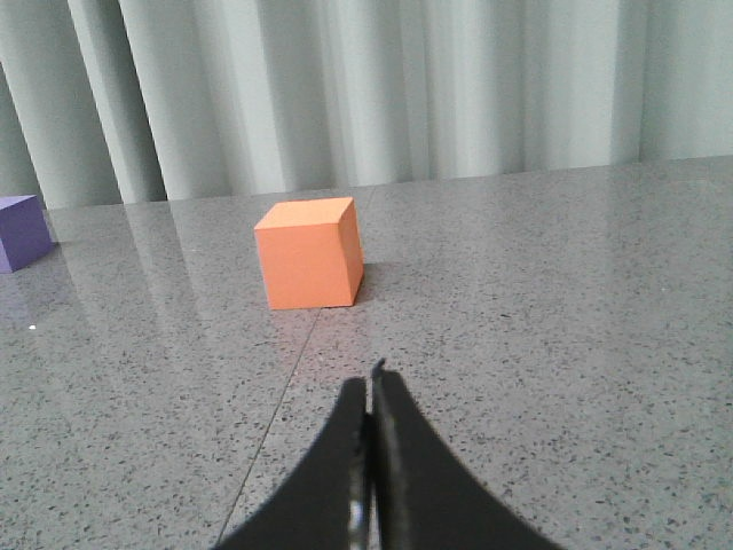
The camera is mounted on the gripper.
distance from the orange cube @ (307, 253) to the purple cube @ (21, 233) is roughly 13.1 inches
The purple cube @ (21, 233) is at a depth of 21.5 inches.
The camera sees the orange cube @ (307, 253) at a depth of 15.1 inches.
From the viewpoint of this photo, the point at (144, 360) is 14.0 inches away.
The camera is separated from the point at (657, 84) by 26.4 inches.
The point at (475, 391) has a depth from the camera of 11.3 inches.
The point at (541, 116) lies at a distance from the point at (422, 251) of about 12.6 inches.
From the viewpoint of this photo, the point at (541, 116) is 27.1 inches away.
